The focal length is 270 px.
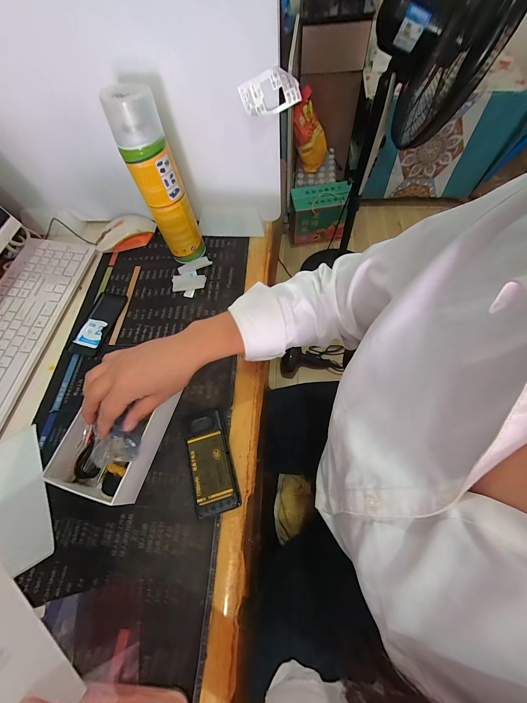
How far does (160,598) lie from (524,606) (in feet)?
1.058

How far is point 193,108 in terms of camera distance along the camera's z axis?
477 millimetres

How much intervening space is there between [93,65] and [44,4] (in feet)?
0.235

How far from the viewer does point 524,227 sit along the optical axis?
0.182 m

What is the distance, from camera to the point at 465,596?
17.0 cm

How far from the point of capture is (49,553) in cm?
32.2

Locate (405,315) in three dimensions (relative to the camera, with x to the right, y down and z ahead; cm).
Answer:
(12.6, -3.2, 24.1)

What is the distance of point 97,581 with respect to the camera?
308mm

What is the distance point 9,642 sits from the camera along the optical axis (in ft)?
0.624

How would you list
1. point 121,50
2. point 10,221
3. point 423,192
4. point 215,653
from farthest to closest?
point 423,192 → point 10,221 → point 121,50 → point 215,653

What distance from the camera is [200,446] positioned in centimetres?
35.0

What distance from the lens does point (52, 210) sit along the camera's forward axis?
21.75 inches

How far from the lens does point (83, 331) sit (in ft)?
1.511

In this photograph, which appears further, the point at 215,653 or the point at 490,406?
the point at 215,653

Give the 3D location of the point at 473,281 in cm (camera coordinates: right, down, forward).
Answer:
(15.6, -5.2, 20.2)

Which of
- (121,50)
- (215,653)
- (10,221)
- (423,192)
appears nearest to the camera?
(215,653)

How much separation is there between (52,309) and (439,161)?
186.1cm

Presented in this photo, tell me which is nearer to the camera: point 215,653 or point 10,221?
point 215,653

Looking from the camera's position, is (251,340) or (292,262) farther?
(292,262)

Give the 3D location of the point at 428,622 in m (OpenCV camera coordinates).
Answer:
(0.114, 0.188, 0.189)

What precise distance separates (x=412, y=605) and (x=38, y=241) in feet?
2.489

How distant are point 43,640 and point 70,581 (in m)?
0.125

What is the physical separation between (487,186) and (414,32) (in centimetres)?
147.5
